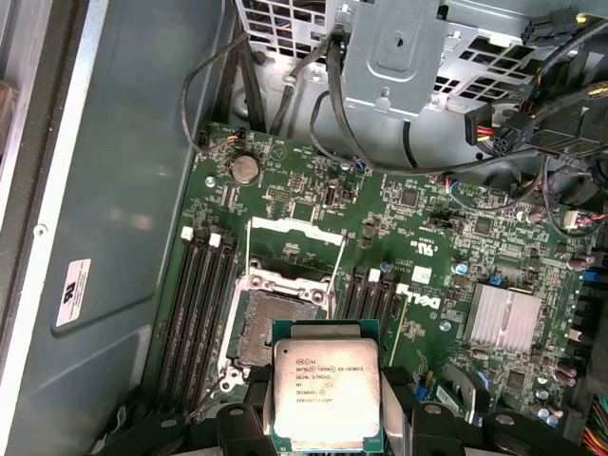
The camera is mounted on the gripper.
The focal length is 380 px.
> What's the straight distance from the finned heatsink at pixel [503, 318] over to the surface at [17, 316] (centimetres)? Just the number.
28.1
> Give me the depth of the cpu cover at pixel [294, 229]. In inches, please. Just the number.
11.0
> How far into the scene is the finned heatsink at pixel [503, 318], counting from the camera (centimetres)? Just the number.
26.7
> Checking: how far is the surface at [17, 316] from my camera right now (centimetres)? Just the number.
13.1
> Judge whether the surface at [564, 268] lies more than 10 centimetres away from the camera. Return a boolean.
true
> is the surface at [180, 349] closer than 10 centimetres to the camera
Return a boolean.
false
